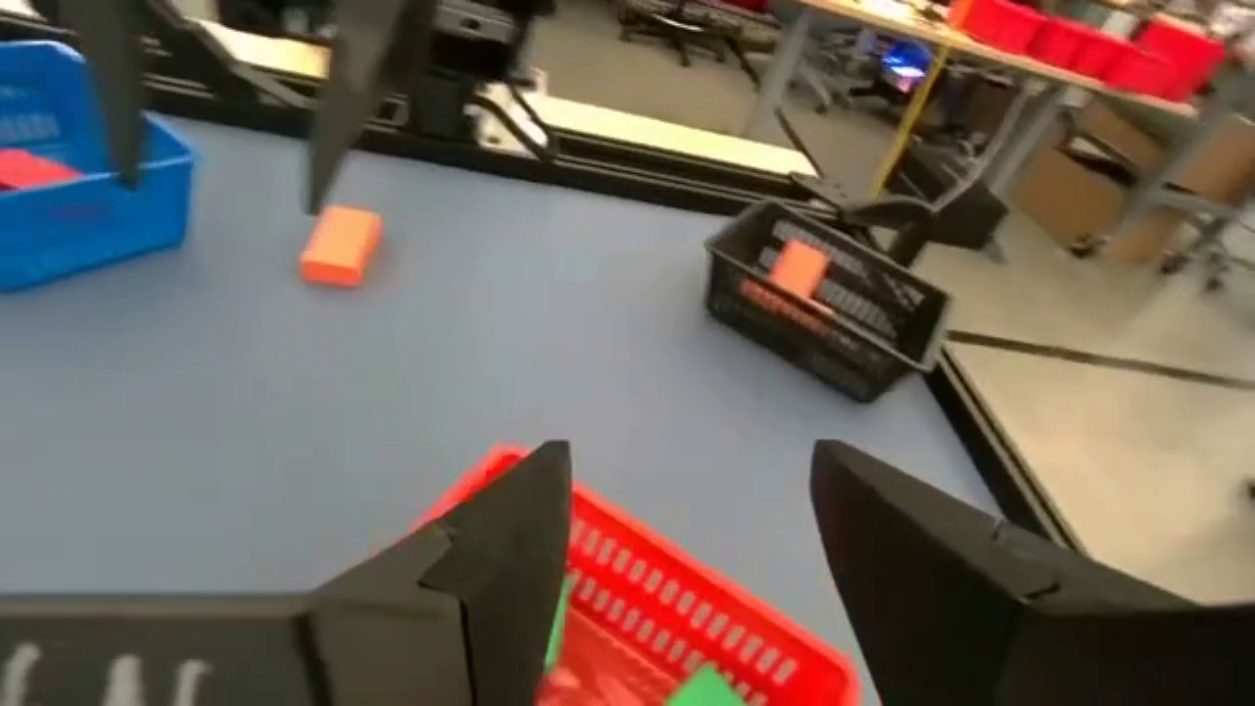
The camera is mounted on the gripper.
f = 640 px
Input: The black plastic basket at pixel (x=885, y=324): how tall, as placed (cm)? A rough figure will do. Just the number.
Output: 5
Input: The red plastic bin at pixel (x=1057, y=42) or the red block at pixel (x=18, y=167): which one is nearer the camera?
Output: red block
